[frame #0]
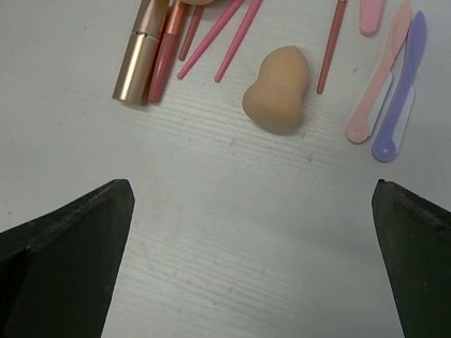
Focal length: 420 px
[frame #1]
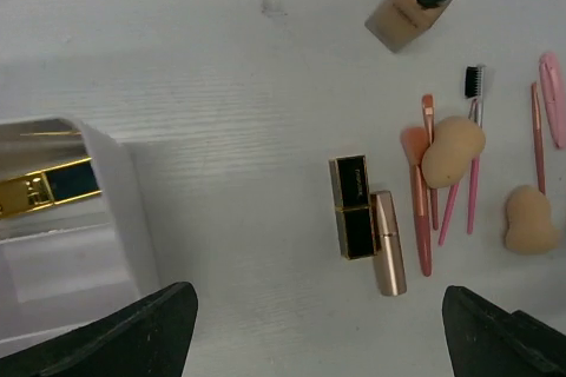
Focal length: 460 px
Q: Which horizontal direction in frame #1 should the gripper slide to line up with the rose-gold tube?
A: right
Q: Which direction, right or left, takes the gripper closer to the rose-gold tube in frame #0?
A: left
